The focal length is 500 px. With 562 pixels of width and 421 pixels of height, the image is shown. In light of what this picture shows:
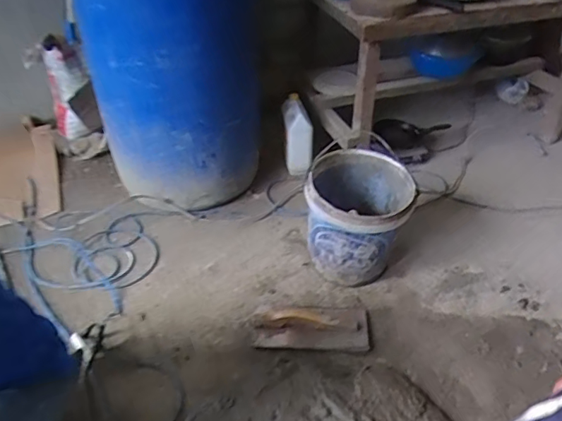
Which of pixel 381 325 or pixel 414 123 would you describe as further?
pixel 414 123

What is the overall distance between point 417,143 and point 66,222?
147.4 cm

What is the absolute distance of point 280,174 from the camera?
2071 millimetres

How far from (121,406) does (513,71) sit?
2.248m

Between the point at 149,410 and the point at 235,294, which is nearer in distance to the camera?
the point at 149,410

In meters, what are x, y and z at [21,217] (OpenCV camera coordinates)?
(-0.894, 0.026, 1.708)

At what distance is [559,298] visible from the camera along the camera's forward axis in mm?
1523

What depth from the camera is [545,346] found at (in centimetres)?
138.0

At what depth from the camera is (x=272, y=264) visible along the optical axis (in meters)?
1.631

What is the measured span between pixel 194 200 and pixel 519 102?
177.5 centimetres

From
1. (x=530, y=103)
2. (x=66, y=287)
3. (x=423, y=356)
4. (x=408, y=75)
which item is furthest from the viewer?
(x=530, y=103)

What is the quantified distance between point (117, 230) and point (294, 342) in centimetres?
73.4

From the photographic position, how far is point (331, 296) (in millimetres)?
1517

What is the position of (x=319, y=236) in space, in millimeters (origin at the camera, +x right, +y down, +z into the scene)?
(112, 75, 1449)

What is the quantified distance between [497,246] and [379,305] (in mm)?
523

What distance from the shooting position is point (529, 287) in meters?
1.550

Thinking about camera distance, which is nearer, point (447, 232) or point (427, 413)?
point (427, 413)

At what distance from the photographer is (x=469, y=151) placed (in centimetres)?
224.7

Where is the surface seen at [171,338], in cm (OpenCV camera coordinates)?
(-30.7, 35.8, 138.6)

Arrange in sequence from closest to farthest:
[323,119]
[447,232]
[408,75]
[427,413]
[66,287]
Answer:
[427,413] < [66,287] < [447,232] < [323,119] < [408,75]

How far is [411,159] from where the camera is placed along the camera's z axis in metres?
2.115

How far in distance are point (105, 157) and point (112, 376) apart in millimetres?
1009

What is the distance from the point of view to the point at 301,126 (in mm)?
2013
